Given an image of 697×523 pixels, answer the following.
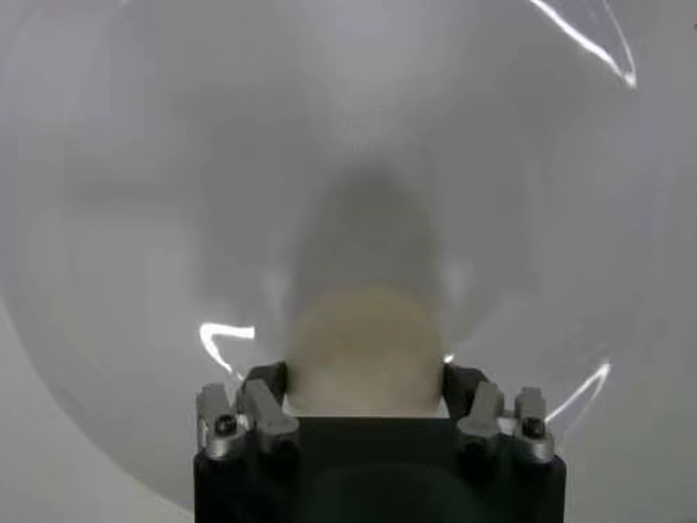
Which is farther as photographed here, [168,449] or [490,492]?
[168,449]

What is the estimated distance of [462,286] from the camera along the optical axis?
0.25 meters

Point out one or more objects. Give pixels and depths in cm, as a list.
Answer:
- plate [139,255]: 23.6 cm

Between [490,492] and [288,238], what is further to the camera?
[288,238]

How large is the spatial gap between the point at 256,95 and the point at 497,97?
0.12 metres

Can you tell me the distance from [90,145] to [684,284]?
322 mm

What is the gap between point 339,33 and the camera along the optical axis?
0.768ft

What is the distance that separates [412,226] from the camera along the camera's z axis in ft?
0.80

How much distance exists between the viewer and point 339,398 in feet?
0.72

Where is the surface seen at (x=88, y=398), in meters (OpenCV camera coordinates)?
(-0.136, 0.072, 0.239)

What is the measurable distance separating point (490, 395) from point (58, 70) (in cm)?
24.6

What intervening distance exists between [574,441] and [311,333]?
6.33 inches

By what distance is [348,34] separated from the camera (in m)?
0.23

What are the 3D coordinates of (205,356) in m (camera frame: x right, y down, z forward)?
(-0.075, 0.049, 0.242)

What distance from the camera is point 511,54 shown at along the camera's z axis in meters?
0.24

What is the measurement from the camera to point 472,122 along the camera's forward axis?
0.24m

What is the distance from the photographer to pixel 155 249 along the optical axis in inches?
9.31
